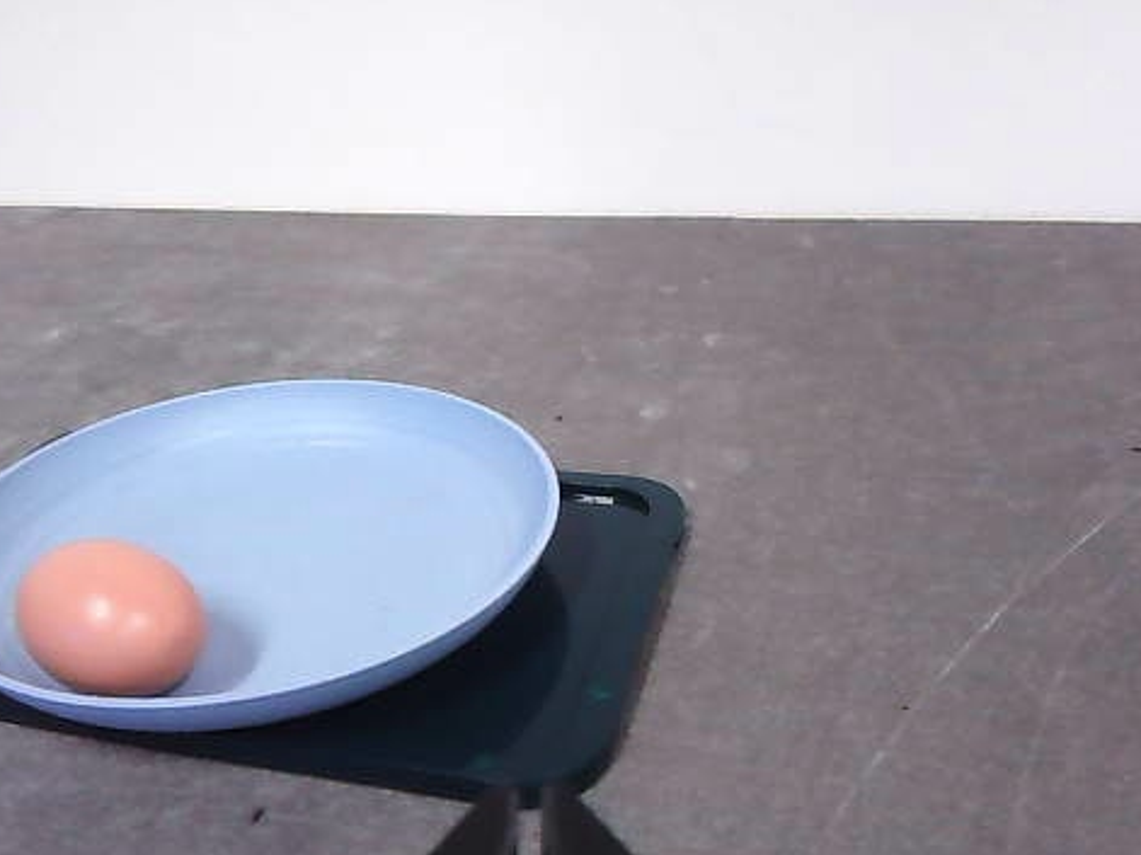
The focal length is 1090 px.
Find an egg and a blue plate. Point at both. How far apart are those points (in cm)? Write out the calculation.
Egg: pixel (110, 616), depth ≈ 29.7 cm
Blue plate: pixel (362, 497), depth ≈ 40.8 cm
Difference across the image ≈ 6.4 cm
Depth difference = 40.8 − 29.7 = 11.1 cm
Straight-line distance = √(difference across the image² + depth difference²) = √(6.4² + 11.1²) = 12.8 cm
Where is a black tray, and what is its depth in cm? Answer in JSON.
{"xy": [565, 676], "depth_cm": 32.1}
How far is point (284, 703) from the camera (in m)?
0.284
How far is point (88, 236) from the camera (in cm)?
74.6
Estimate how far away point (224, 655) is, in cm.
33.7
